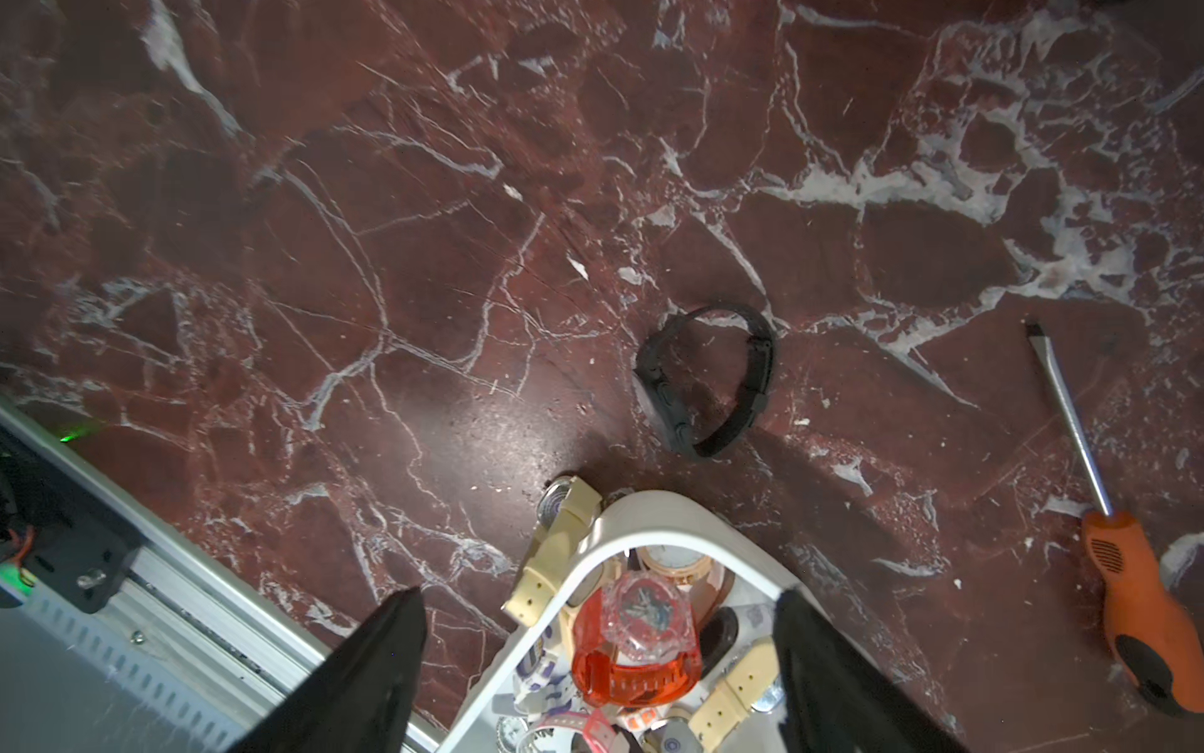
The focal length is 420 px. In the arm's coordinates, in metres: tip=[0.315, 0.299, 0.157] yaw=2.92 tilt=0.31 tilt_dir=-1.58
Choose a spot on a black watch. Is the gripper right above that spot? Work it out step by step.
Black watch: at (671, 411)
Where the gripper would land: (611, 423)
Gap right in the picture ≈ 0.028 m
Gap up in the picture ≈ 0.018 m
Picture right, in the arm's axes = (cos(yaw), sin(yaw)) = (cos(2.92), sin(2.92)) = (-0.976, 0.220)
Picture up, in the arm's axes = (-sin(yaw), cos(yaw)) = (-0.220, -0.976)
Move = gap right × picture right + gap up × picture up = 0.028 × (-0.976, 0.220) + 0.018 × (-0.220, -0.976) = (-0.031, -0.011) m
Target = tip + move = (0.315, 0.299) + (-0.031, -0.011) = (0.284, 0.288) m
Distance to move = √((-0.031)² + (-0.011)²) = 0.033 m
Lined up (within 0.02 m)? 0.033 ≥ 0.02, so no
